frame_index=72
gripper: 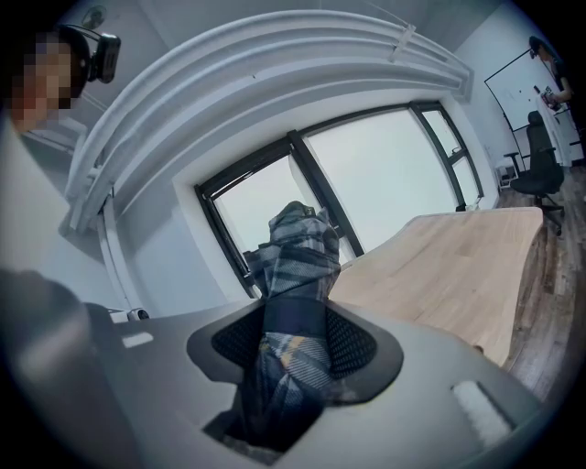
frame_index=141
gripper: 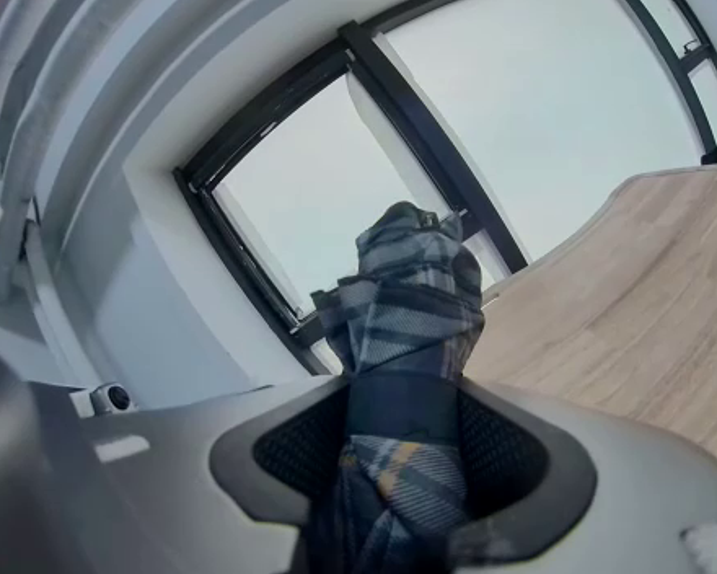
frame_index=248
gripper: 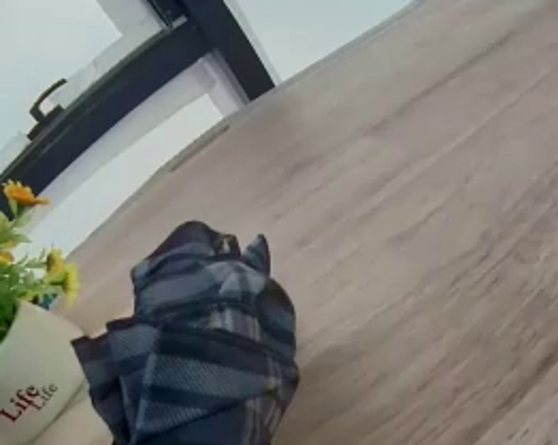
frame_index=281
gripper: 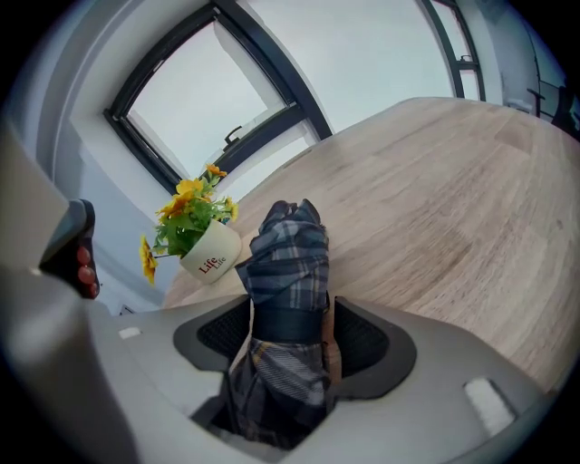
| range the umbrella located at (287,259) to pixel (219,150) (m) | 0.882 |
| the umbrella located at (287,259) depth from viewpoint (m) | 0.095 |
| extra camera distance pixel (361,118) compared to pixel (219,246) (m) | 0.422 |
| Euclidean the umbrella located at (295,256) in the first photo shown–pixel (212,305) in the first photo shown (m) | 0.935 |
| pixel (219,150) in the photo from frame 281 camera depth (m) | 0.694 |
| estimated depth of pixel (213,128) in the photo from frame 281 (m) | 0.608 |
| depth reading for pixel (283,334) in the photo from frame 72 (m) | 0.073 |
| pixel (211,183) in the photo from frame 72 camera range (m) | 1.013 |
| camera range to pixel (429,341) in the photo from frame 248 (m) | 0.139 |
